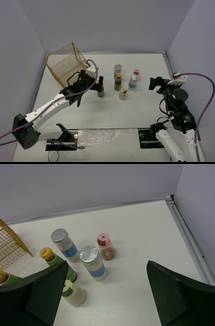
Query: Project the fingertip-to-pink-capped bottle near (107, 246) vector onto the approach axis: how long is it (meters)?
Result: 0.220
